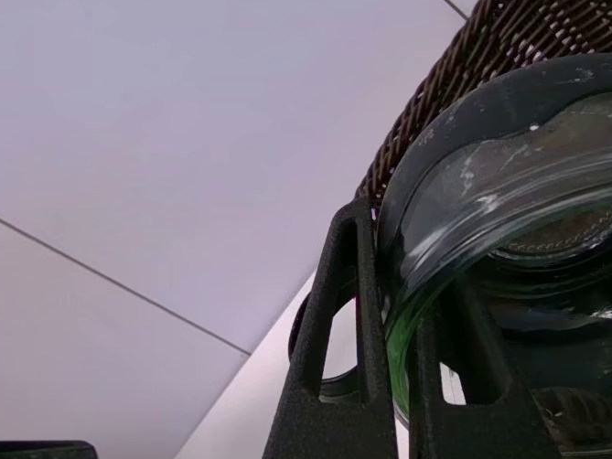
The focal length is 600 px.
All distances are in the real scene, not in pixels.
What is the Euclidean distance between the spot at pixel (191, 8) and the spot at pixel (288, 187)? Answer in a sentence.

Measured point to point, the spot at pixel (191, 8) and the spot at pixel (288, 187) are 0.184 meters apart.

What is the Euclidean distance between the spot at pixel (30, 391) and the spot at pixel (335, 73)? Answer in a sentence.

Measured point to point, the spot at pixel (30, 391) and the spot at pixel (335, 73) are 0.439 meters apart.

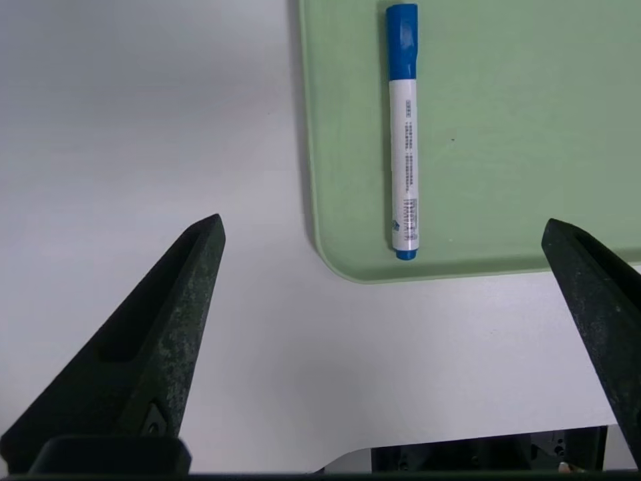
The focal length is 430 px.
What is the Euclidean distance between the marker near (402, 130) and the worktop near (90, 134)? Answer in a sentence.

Measured point to point, the marker near (402, 130) and the worktop near (90, 134) are 0.182 meters apart.

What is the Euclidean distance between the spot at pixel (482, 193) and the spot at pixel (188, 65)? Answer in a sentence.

Measured point to point, the spot at pixel (482, 193) and the spot at pixel (188, 65) are 0.192 meters apart.

